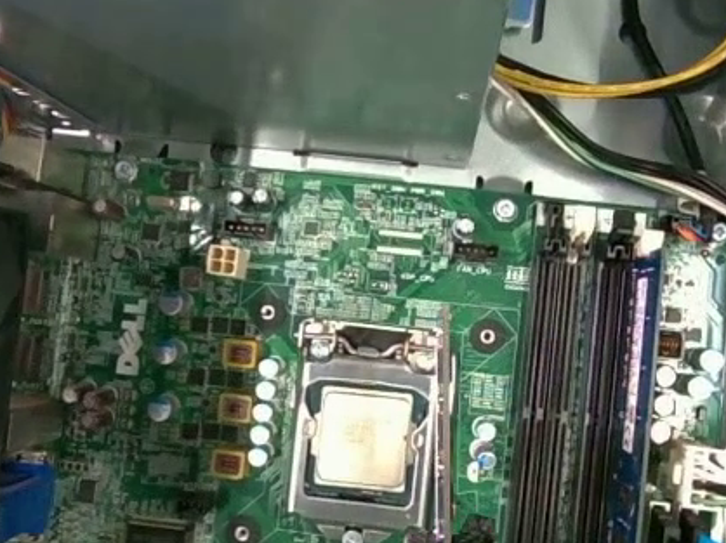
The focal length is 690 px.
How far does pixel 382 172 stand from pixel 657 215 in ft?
0.314

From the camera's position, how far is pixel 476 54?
143 millimetres

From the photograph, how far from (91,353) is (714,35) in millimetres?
249

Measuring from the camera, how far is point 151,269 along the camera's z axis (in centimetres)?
24.3

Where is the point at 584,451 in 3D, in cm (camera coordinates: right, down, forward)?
(7.2, 5.9, 21.8)

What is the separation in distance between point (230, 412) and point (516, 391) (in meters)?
0.095

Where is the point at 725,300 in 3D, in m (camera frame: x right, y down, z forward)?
(0.122, 0.010, 0.224)

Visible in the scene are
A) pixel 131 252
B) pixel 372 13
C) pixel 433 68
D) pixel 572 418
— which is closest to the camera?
pixel 372 13

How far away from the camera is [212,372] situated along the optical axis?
0.237 metres

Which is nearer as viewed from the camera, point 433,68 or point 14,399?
point 433,68

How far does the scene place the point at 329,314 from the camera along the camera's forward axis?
0.235 m

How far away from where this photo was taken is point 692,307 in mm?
224

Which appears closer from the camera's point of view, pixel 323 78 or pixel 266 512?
pixel 323 78

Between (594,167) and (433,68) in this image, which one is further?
(594,167)

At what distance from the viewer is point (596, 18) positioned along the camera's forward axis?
24.7 centimetres

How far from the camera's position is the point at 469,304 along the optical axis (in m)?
0.232

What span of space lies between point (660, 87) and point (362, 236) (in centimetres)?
10.4

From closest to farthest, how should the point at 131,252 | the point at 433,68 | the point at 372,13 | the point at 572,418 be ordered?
the point at 372,13 → the point at 433,68 → the point at 572,418 → the point at 131,252

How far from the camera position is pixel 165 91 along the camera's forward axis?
19.7 cm

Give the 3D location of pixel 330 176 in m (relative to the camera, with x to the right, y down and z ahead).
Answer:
(-0.011, -0.033, 0.239)

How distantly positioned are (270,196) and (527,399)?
0.358ft

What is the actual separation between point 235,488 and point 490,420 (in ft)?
0.293

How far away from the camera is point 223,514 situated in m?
0.233
